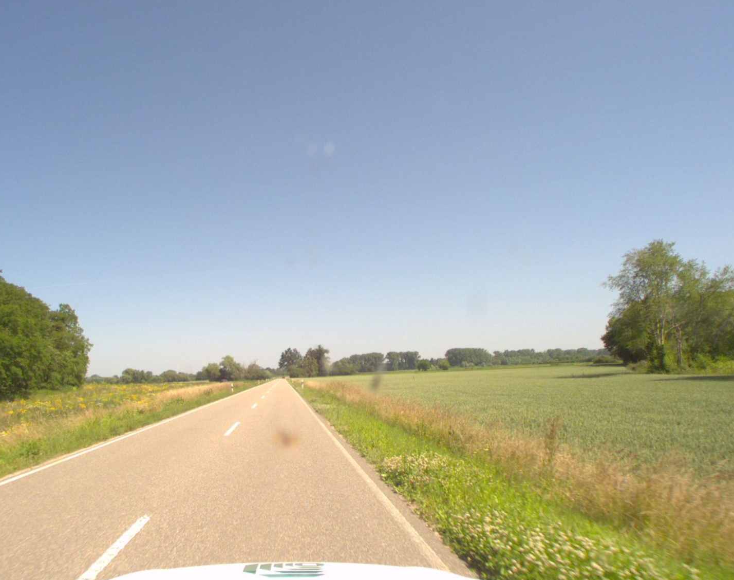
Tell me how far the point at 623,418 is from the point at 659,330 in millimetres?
59527

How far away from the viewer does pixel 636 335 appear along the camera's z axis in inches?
2723

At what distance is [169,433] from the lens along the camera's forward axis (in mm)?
12997

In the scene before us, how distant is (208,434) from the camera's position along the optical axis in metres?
12.6

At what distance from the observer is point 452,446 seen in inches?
395

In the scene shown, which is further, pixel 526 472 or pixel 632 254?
pixel 632 254

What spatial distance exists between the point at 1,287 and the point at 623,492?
2896 inches

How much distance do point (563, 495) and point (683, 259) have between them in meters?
71.5

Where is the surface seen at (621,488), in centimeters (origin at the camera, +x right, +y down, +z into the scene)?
(264, 213, 565)

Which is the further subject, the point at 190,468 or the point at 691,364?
the point at 691,364

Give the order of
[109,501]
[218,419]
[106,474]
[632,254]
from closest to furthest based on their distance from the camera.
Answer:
[109,501], [106,474], [218,419], [632,254]

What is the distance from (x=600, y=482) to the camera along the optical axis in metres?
5.86

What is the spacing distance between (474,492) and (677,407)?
20.3 meters

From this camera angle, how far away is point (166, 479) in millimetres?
6843

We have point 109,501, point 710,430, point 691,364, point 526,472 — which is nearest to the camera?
point 109,501

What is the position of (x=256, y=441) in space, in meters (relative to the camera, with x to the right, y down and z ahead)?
(-2.72, 3.56, 11.37)

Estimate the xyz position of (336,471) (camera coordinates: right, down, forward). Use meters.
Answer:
(-0.52, 2.85, 7.68)

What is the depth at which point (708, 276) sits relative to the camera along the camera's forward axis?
8095 centimetres

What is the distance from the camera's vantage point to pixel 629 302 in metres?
71.7

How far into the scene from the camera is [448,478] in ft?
19.6

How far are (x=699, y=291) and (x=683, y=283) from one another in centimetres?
308

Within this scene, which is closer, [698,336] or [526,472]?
[526,472]

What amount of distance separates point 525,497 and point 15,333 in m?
60.8
